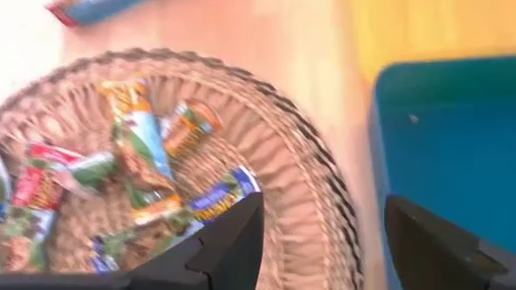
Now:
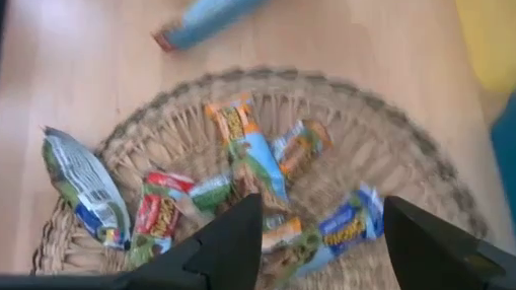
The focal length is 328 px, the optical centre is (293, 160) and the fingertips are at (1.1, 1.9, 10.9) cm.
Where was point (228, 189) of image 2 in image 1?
[111, 164]
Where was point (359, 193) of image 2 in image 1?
[238, 172]
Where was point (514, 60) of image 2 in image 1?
[397, 54]
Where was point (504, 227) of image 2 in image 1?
[372, 211]
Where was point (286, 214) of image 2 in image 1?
[167, 190]
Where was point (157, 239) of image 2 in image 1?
[36, 211]
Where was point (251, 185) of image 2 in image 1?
[132, 161]
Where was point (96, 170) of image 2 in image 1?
out of view
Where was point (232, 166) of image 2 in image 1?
[116, 143]
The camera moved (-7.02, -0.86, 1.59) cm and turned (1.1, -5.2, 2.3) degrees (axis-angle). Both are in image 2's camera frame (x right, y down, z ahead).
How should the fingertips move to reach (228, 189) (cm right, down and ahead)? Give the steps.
Match in image 1: (111, 164)
Lens distortion: small
Corrected for the turn = (111, 164) rotated by (-1.1, 5.2, -2.3) degrees = (148, 176)
Parallax in x = 148 - 228 = -80 px
Pixels from centre = 148 - 293 = -145 px
Depth = (focal length * move right - pixels from centre * move ahead) / parallax = (328 * (-7.02) - (-145) * 1.59) / (-80) = (-2302.56 - (-230.55)) / (-80) = -2072.01 / (-80) = 25.9 cm
Right of the camera = (x - centre x) * depth / focal length = (228 - 293) * 25.9 / 328 = -5.1 cm
Down from the camera = (y - centre y) * depth / focal length = (189 - 160) * 25.9 / 328 = 2.3 cm
From the fingertips = (right, down, depth) - fingertips = (-5.1, 2.3, 25.9) - (1.1, 1.9, 10.9) = (-6.2, 0.4, 15.0) cm
Between the fingers? no
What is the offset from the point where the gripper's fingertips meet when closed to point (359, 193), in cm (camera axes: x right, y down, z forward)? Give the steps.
Match in image 1: (238, 172)
Lens distortion: small
Corrected for the turn = (238, 172) rotated by (-1.1, 5.2, -2.3) degrees = (269, 180)
Parallax in x = 269 - 359 = -90 px
Pixels from centre = 269 - 293 = -24 px
Depth = (focal length * move right - pixels from centre * move ahead) / parallax = (328 * (-7.02) - (-24) * 1.59) / (-90) = (-2302.56 - (-38.16)) / (-90) = -2264.4 / (-90) = 25.2 cm
Right of the camera = (x - centre x) * depth / focal length = (359 - 293) * 25.2 / 328 = 5.1 cm
Down from the camera = (y - centre y) * depth / focal length = (193 - 160) * 25.2 / 328 = 2.5 cm
From the fingertips = (right, down, depth) - fingertips = (5.1, 2.5, 25.2) - (1.1, 1.9, 10.9) = (4.0, 0.6, 14.3) cm
Between the fingers? no
